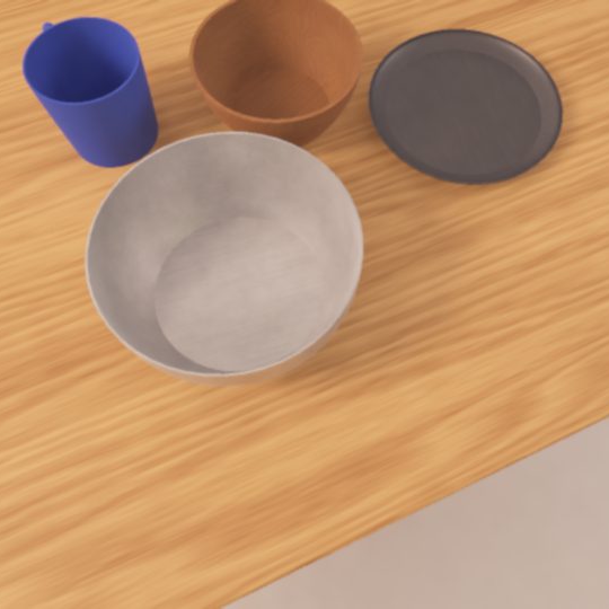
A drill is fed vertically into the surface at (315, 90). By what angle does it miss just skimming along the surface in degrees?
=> 89 degrees
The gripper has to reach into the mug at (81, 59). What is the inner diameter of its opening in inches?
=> 3.6 in
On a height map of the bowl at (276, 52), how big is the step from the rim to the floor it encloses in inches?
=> 2.7 in
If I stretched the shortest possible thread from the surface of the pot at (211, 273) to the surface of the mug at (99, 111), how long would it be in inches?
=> 2.4 in
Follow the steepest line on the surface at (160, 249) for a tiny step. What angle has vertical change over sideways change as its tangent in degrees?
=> 53 degrees
